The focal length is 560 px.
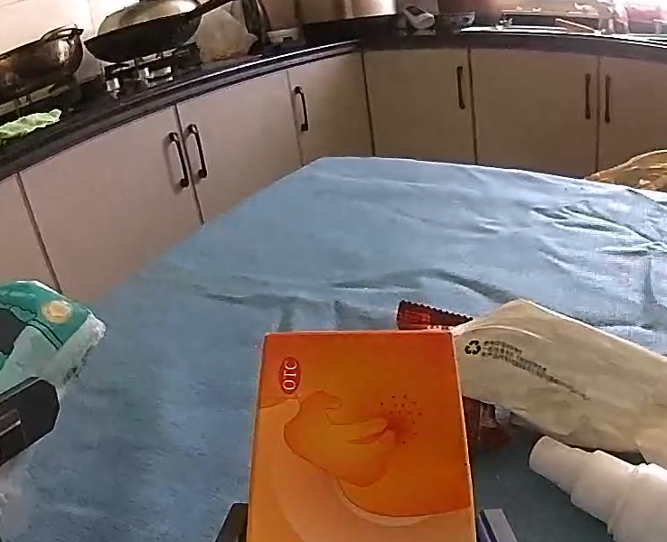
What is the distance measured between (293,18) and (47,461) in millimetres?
1962

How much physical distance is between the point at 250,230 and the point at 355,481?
1.142ft

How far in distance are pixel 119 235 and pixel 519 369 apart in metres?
1.025

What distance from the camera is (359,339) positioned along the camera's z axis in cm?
13.1

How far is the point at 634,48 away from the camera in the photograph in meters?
1.216

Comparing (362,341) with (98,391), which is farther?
(98,391)

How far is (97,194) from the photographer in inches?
40.12

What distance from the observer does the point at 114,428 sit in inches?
9.69

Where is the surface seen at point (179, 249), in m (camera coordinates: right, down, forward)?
(-0.121, -0.019, 0.428)

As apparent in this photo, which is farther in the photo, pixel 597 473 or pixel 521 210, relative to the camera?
pixel 521 210

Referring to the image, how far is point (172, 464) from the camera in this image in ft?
0.724

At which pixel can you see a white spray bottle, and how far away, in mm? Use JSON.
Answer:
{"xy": [663, 520], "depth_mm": 137}

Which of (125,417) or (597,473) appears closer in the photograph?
(597,473)

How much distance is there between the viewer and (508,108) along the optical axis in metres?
1.494

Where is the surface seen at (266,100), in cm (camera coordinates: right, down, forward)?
(-17.4, -44.3, 138.0)

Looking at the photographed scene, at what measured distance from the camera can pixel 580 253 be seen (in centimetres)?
34.5

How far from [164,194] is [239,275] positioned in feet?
2.830

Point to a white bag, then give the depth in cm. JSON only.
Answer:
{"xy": [582, 376], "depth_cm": 19.2}

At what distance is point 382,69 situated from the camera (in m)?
1.661
